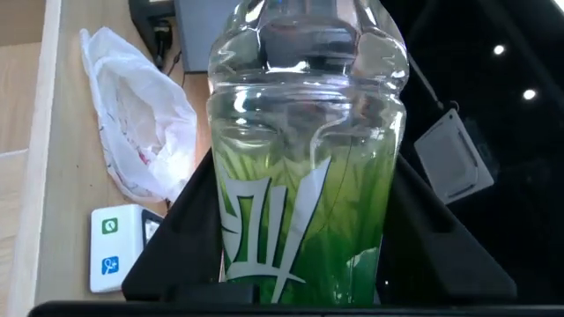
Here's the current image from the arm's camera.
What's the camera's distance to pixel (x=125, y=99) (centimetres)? Somewhere near 57.2 cm.
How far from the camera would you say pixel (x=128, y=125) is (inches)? About 22.4 in from the camera.
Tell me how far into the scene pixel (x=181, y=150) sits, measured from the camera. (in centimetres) Its depth is about 68.0 cm.
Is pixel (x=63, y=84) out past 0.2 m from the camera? yes
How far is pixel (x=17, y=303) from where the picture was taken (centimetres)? Approximately 22.8 cm.
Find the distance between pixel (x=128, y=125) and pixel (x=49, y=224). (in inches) Best guess: 13.4 in.
